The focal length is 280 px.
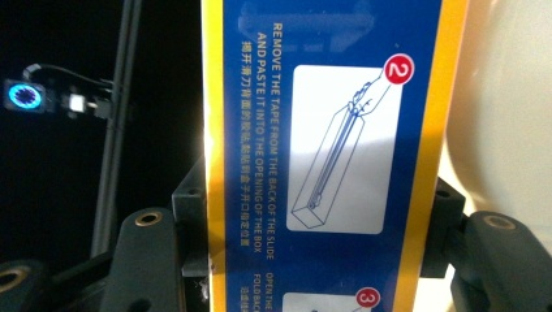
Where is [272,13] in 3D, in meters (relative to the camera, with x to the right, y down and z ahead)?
(-0.001, -0.031, 0.061)

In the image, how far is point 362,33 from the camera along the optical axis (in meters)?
0.062

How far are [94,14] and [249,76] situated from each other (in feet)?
2.773

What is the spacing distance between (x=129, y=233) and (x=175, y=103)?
32.88 inches

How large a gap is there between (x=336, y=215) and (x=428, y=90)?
0.037 metres

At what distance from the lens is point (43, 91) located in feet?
2.279

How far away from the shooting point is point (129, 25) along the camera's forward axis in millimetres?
728

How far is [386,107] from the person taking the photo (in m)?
0.065

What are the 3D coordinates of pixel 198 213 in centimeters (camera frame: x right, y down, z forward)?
(-2.1, 1.6, 7.5)

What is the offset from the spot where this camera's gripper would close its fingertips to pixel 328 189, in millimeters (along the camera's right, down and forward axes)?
(4, 2, -42)

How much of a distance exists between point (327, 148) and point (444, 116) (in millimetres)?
28

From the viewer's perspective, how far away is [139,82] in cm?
77.7

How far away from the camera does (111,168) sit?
2.590 feet

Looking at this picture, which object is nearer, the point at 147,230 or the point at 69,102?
the point at 147,230

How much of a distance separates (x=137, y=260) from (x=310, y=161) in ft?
0.143

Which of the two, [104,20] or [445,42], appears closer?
[445,42]

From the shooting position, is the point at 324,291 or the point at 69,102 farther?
the point at 69,102

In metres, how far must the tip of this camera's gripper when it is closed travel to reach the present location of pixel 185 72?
0.813

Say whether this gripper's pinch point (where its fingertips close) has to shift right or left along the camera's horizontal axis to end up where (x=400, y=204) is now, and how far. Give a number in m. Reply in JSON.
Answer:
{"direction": "right", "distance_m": 0.023}

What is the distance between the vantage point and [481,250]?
61mm

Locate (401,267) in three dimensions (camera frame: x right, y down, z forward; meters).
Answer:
(0.034, 0.030, 0.075)

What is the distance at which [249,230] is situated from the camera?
2.91 inches

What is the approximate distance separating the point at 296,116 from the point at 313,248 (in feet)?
0.115

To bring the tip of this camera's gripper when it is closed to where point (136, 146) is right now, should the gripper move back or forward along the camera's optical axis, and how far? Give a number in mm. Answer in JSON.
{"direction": "forward", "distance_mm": 701}

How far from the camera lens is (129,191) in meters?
0.834
